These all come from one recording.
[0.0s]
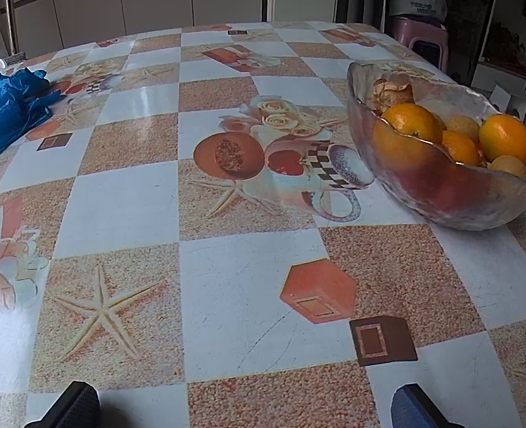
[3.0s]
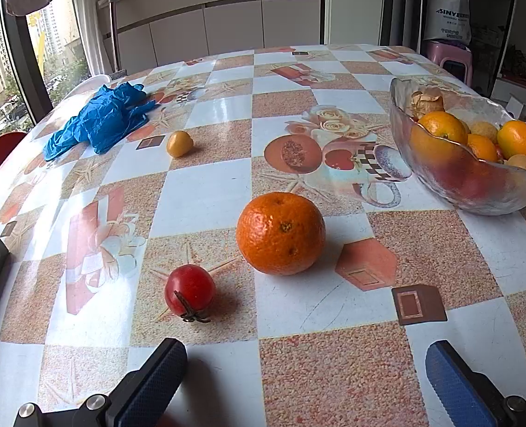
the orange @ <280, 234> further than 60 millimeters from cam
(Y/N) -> Y
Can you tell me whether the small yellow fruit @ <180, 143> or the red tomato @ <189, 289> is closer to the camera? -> red tomato
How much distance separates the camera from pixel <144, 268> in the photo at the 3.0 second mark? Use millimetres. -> 146
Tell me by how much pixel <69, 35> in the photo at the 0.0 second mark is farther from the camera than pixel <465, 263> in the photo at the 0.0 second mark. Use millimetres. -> 1060
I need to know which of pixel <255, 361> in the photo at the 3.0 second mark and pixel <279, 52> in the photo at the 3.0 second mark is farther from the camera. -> pixel <279, 52> in the photo at the 3.0 second mark
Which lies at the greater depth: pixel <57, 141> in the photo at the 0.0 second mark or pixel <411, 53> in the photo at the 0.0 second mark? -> pixel <411, 53> in the photo at the 0.0 second mark
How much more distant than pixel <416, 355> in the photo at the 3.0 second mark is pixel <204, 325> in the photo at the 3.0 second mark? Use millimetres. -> 23
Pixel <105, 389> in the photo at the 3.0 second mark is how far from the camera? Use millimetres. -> 99
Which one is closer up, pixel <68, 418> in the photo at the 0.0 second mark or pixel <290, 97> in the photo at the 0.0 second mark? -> pixel <68, 418> in the photo at the 0.0 second mark
